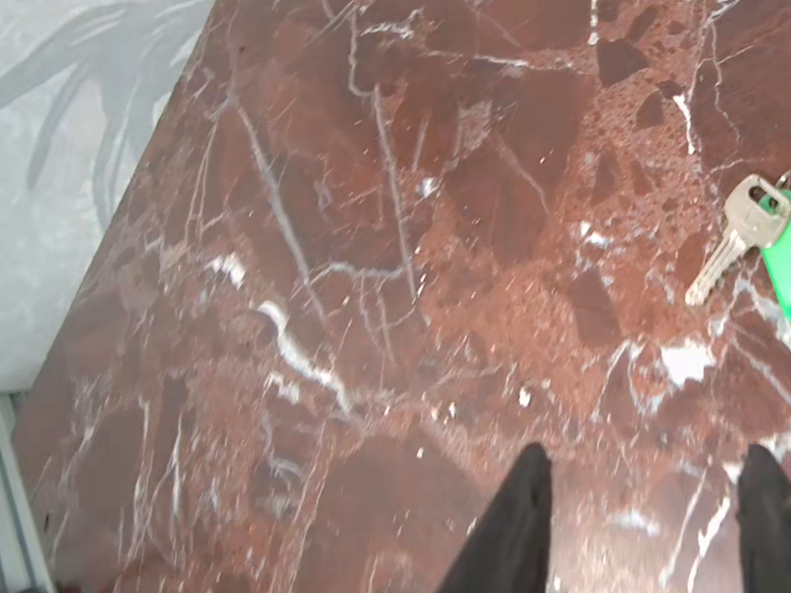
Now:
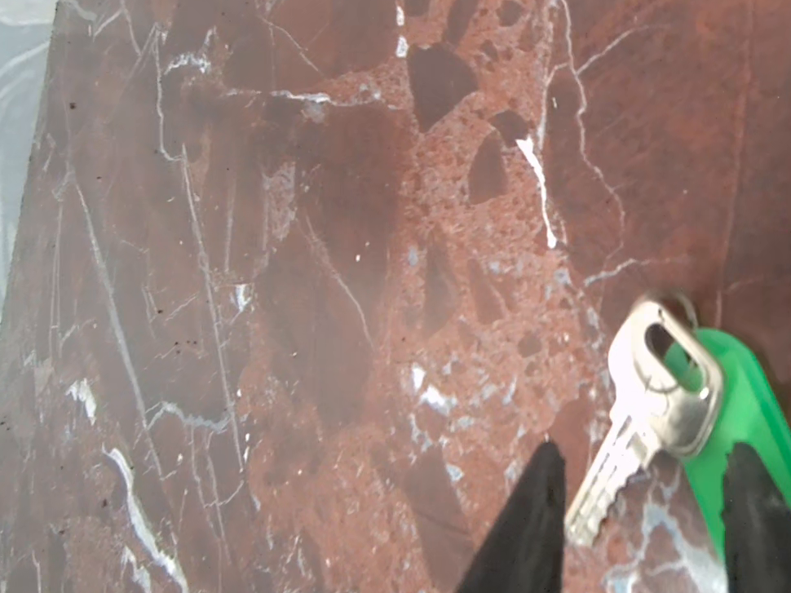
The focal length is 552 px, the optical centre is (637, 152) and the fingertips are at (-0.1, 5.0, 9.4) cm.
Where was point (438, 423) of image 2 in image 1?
[597, 253]
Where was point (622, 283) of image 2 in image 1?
[734, 171]
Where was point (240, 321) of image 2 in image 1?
[424, 203]
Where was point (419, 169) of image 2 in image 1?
[599, 109]
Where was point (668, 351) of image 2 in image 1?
[761, 199]
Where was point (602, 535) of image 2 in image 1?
[708, 299]
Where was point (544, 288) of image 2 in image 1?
[683, 175]
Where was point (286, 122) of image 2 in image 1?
[486, 76]
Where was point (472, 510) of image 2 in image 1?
[618, 299]
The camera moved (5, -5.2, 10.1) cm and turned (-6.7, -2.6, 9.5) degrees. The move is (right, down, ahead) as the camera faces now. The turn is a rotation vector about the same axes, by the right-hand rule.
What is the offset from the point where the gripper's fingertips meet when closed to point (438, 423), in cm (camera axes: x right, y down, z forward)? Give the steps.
Match in image 1: (597, 253)
Lens distortion: small
Corrected for the turn = (597, 253) rotated by (6.7, 2.6, -9.5) degrees = (634, 191)
Parallax in y = 191 - 423 = -232 px
Pixels from centre = 191 - 152 = 39 px
Depth = (focal length × move down - pixels from centre × move ahead) / parallax = (552 × (-5.2) - 39 × 10.1) / (-232) = (-2870.4 - 393.9) / (-232) = -3264.3 / (-232) = 14.1 cm
Right of the camera ≈ -5.1 cm
Down from the camera ≈ 6.5 cm
From the fingertips = (right, down, depth) - fingertips = (-5.1, 6.5, 14.1) - (-0.1, 5.0, 9.4) = (-5.0, 1.5, 4.7) cm
Between the fingers? no
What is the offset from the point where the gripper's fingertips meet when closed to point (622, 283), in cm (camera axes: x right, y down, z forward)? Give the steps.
Match in image 1: (734, 171)
Lens distortion: small
Corrected for the turn = (734, 171) rotated by (6.7, 2.6, -9.5) degrees = (757, 88)
Parallax in y = 88 - 283 = -195 px
Pixels from centre = 88 - 152 = -64 px
Depth = (focal length × move down - pixels from centre × move ahead) / parallax = (552 × (-5.2) - (-64) × 10.1) / (-195) = (-2870.4 - (-646.4)) / (-195) = -2224 / (-195) = 11.4 cm
Right of the camera ≈ -0.3 cm
Down from the camera ≈ 2.5 cm
From the fingertips = (right, down, depth) - fingertips = (-0.3, 2.5, 11.4) - (-0.1, 5.0, 9.4) = (-0.2, -2.5, 2.0) cm
Between the fingers? no
